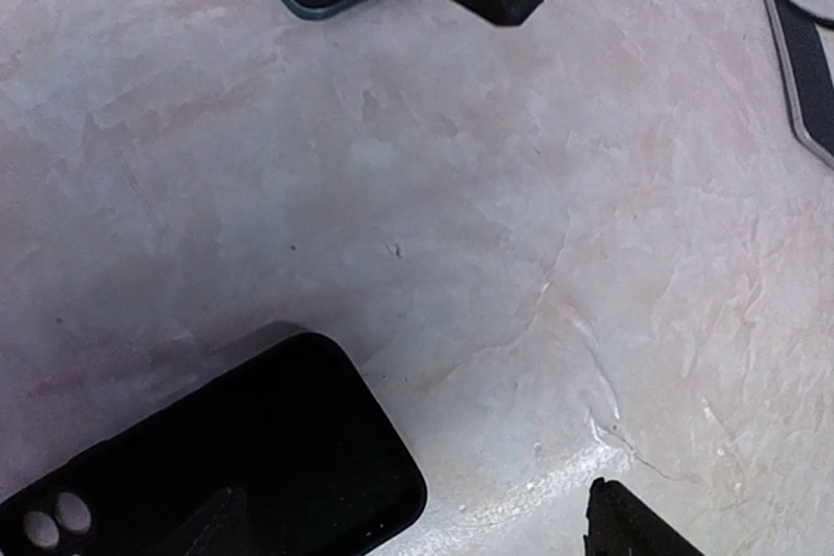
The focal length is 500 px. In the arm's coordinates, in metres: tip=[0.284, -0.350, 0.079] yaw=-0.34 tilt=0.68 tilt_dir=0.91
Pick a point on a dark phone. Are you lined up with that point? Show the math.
Dark phone: pixel (290, 430)
Going straight down, the gripper lands at: (367, 456)
Gap right in the image ≈ -0.026 m
Gap up in the image ≈ 0.010 m
Image right, in the arm's axes = (cos(yaw), sin(yaw)) = (cos(-0.34), sin(-0.34)) = (0.943, -0.333)
Image up, in the arm's axes = (-sin(yaw), cos(yaw)) = (0.333, 0.943)
Move = gap right * image right + gap up * image up = -0.026 * (0.943, -0.333) + 0.010 * (0.333, 0.943) = (-0.021, 0.018) m
Goal = tip + move = (0.284, -0.350) + (-0.021, 0.018) = (0.263, -0.332) m
Length of the move = sqrt((-0.021)^2 + 0.018^2) = 0.028 m
Lined up (within 0.02 m)? 0.028 >= 0.02, so no
